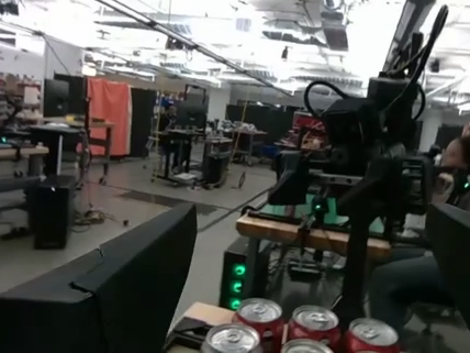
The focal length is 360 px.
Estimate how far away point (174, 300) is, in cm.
9.0
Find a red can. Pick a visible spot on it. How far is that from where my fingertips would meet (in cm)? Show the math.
Where the fingertips would meet: at (315, 220), depth ≈ 11.0 cm
Red can: at (315, 320), depth ≈ 42.6 cm
Forward = object depth - fingertip depth = 42.6 - 11.0 = 31.6 cm
Right of the fingertips ≈ 3.0 cm
Down from the fingertips ≈ 17.6 cm
Total distance = √(forward² + right² + down²) = √(31.6² + 3.0² + 17.6²) = 36.3 cm
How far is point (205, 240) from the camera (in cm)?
387.6
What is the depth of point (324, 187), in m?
0.415
